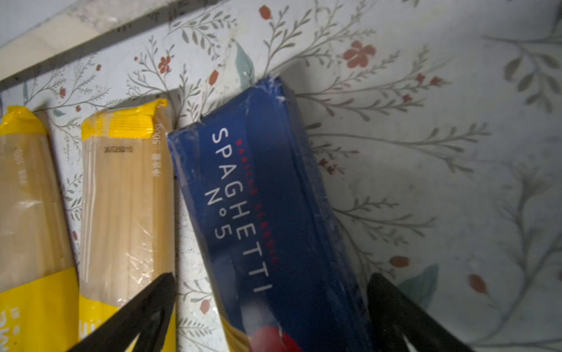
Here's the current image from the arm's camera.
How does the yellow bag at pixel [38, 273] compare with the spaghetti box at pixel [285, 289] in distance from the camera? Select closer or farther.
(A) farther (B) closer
A

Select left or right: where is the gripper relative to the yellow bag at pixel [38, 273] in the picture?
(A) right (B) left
A

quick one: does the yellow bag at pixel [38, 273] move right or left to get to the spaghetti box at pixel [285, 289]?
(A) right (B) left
A

